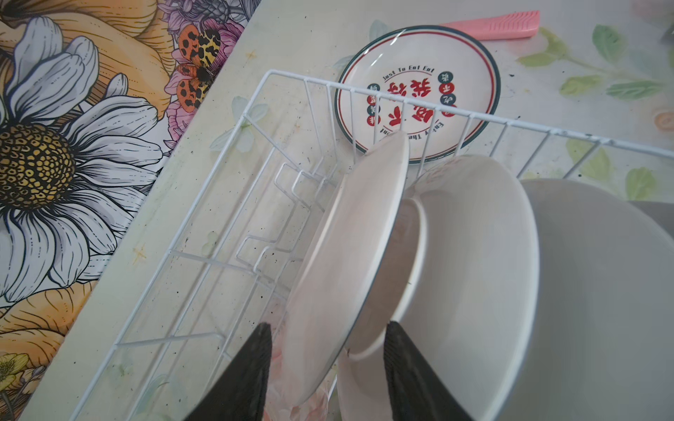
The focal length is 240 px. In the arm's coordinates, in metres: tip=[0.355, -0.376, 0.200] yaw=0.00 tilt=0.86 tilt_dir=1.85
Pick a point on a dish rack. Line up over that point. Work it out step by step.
Dish rack: at (186, 329)
Spot straight below the gripper: (331, 336)
Gap right in the image ≈ -0.253 m
Gap up in the image ≈ -0.023 m, after correcting for the viewing angle (in raw pixels, the point is above the landing spot)
Image right, in the arm's axes = (cos(yaw), sin(yaw)) = (cos(0.00), sin(0.00)) = (1.000, 0.000)
Image up, in the arm's axes = (-sin(yaw), cos(yaw)) = (0.000, 1.000)
Move = gap right * image right + gap up * image up = -0.253 * (1.000, 0.000) + (-0.023) * (0.000, 1.000) = (-0.253, -0.023) m
Target = tip + move = (0.355, -0.376) + (-0.253, -0.023) = (0.102, -0.399) m
Distance to move = sqrt((-0.253)^2 + (-0.023)^2) = 0.254 m
Lined up before the move (within 0.02 m)? 0.254 >= 0.02, so no
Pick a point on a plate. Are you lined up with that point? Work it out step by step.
Plate: at (427, 63)
Spot straight below the gripper: (331, 336)
Gap right in the image ≈ 0.092 m
Gap up in the image ≈ 0.295 m
Image right, in the arm's axes = (cos(yaw), sin(yaw)) = (cos(0.00), sin(0.00)) = (1.000, 0.000)
Image up, in the arm's axes = (-sin(yaw), cos(yaw)) = (0.000, 1.000)
Move = gap right * image right + gap up * image up = 0.092 * (1.000, 0.000) + 0.295 * (0.000, 1.000) = (0.092, 0.295) m
Target = tip + move = (0.355, -0.376) + (0.092, 0.295) = (0.447, -0.081) m
Distance to move = sqrt(0.092^2 + 0.295^2) = 0.309 m
Lined up (within 0.02 m)? 0.309 >= 0.02, so no
